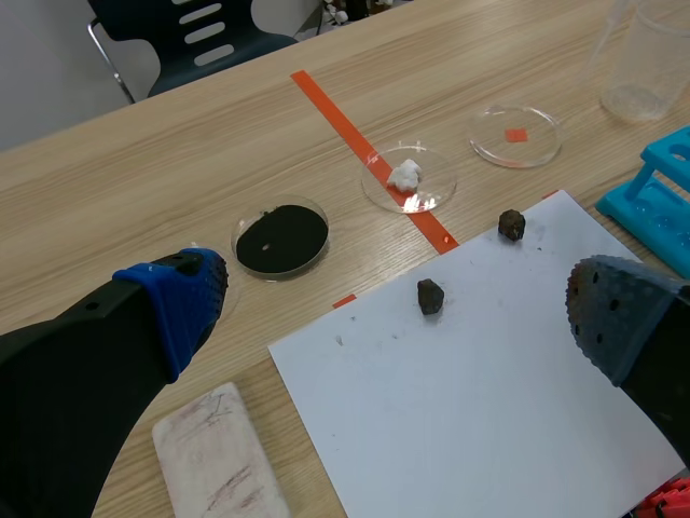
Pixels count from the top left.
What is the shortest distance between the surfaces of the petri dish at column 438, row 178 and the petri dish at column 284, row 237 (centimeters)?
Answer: 4.8 centimetres.
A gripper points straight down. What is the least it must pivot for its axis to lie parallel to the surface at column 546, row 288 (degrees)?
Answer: 89 degrees.
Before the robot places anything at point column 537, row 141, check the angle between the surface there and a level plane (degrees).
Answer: 1 degree.
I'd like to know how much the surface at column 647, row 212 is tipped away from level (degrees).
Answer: 4 degrees.
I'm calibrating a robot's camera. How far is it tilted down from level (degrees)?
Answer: 56 degrees.
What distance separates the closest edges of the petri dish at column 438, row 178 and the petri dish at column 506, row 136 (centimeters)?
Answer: 3.4 centimetres.
